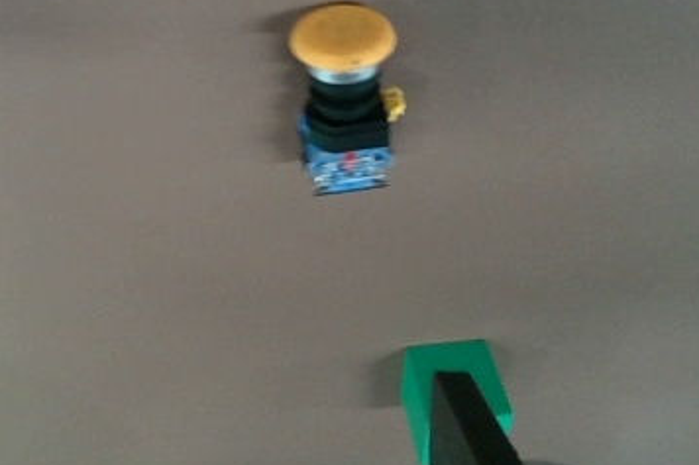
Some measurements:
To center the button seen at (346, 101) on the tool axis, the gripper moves 4.5 centimetres to the right and 5.9 centimetres up.
